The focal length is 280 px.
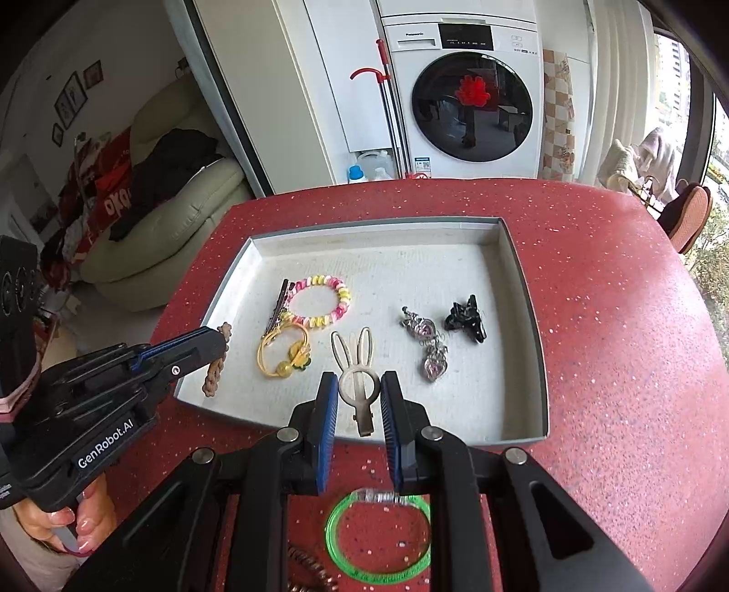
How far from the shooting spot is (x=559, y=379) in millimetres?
175

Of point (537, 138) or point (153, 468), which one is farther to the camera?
point (537, 138)

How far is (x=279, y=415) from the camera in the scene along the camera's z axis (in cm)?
21.2

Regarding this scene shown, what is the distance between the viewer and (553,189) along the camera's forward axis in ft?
1.015

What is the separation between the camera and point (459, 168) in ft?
3.481

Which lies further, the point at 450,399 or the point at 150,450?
the point at 150,450

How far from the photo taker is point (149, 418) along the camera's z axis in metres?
0.087

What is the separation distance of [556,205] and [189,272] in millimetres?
549

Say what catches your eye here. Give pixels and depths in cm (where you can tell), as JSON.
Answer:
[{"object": "red table", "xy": [615, 364]}, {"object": "cream bunny-ear hair clip", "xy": [358, 378], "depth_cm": 12.5}, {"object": "pink-yellow coil bracelet", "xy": [321, 301]}, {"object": "yellow hair tie", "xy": [285, 351]}, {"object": "brown coil hair tie", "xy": [316, 570]}, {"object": "cream sofa", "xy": [155, 237], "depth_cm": 79.0}]

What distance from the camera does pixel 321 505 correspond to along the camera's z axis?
164 mm

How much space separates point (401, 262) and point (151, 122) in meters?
1.688

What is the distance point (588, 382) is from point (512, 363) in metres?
0.075

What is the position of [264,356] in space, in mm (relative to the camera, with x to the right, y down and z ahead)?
(-87, 43, 249)

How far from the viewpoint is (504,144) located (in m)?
0.905

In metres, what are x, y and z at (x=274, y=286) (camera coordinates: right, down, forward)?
(-0.093, -0.027, 0.303)

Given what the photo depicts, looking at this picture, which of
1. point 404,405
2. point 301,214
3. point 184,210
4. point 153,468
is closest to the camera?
point 404,405

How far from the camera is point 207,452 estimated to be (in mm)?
65

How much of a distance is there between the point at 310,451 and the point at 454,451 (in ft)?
0.133
